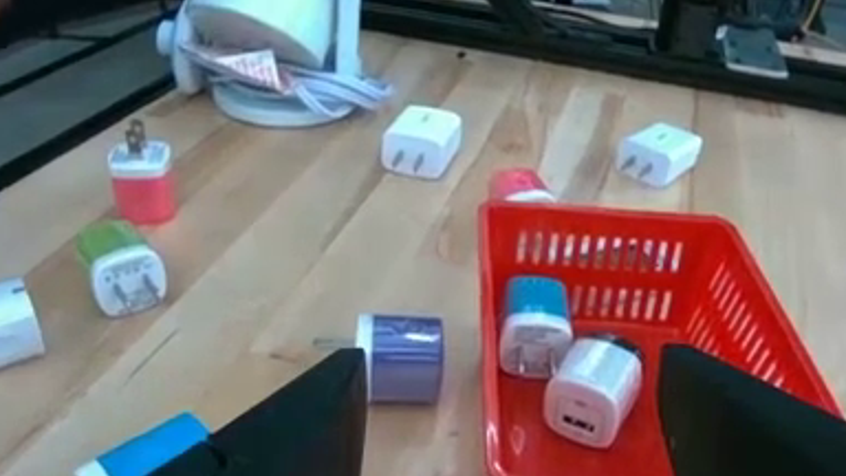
Query: For the longest reach from an image edge to the red basket at pixel 657,272, should the arm enter from the left or right edge?
A: right
B: left
Result: B
Query: Panning which way, left or right, would be a mistake if you want the red basket at pixel 657,272 centred in the shot?
A: right
B: left
Result: B
